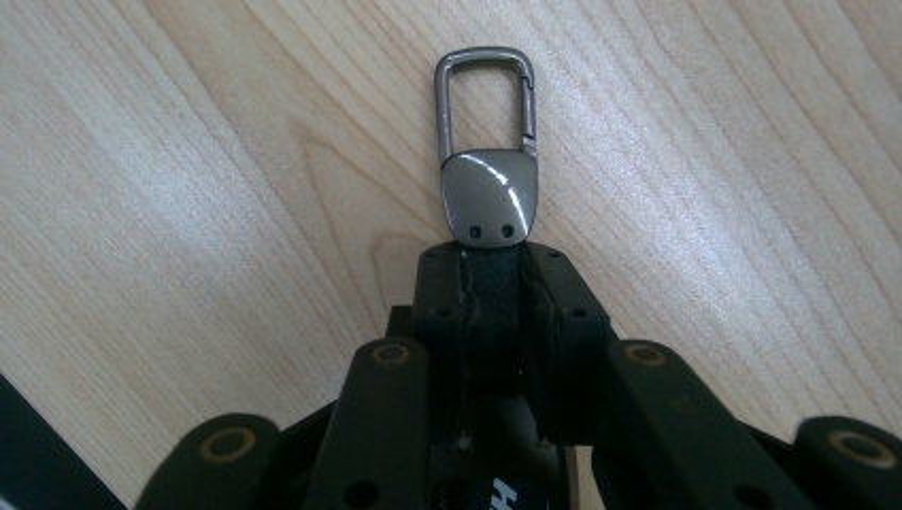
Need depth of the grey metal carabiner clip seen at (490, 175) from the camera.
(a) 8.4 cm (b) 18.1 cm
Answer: a
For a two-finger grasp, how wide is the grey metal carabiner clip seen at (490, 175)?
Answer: 2.1 cm
